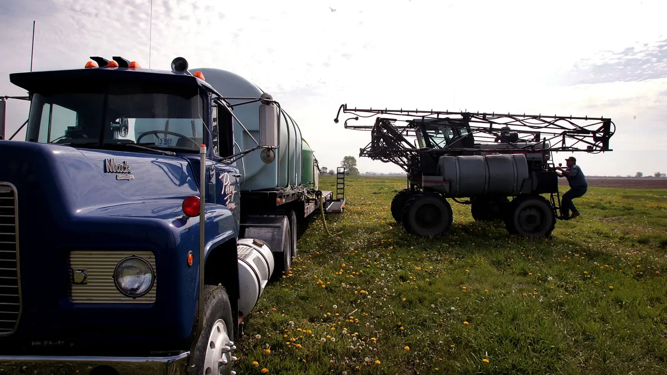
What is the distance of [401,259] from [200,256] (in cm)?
577

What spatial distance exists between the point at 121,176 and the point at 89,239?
25.8 inches

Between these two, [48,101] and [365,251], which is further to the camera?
[365,251]

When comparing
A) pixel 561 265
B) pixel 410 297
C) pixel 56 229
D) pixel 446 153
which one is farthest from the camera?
pixel 446 153

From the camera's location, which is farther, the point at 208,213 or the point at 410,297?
the point at 410,297

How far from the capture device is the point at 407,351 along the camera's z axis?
160 inches

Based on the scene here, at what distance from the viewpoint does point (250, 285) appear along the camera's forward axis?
4.13 metres

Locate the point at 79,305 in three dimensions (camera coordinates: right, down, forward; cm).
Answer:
(-132, 61, 212)

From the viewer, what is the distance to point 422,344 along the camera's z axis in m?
4.20

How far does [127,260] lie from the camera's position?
2131 mm

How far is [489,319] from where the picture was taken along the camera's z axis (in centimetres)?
464

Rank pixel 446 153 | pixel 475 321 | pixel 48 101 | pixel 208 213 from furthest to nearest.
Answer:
pixel 446 153 > pixel 475 321 > pixel 48 101 > pixel 208 213

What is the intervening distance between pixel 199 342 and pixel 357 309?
293cm

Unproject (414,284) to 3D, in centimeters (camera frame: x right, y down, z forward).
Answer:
(120, 143, 607)

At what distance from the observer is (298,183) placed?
9453mm

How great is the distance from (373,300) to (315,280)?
1131mm

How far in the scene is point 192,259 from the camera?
235cm

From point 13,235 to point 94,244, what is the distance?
40 centimetres

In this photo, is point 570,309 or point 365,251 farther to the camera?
point 365,251

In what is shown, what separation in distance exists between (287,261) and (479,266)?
336 cm

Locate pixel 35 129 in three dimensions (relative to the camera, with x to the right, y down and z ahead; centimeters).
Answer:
(-260, -51, 358)

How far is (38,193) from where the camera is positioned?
6.82ft

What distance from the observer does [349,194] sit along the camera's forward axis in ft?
92.9
